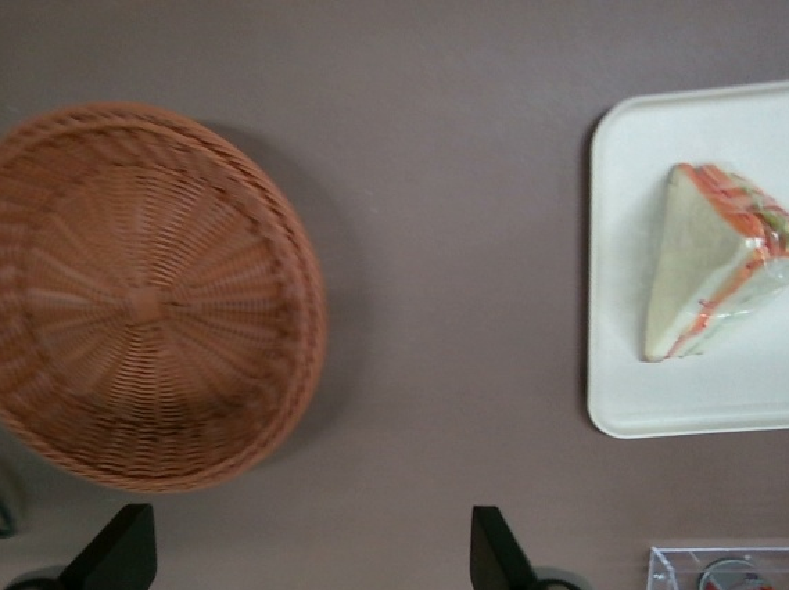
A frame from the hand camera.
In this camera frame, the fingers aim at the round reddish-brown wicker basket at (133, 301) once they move up.
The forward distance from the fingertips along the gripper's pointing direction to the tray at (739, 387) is 271mm.
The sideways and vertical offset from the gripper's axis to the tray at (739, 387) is 327mm right and 32mm down.
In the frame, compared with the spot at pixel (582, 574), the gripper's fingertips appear higher.
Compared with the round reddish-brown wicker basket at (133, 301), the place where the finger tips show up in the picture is lower.
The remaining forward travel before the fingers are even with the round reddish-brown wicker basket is 286mm.
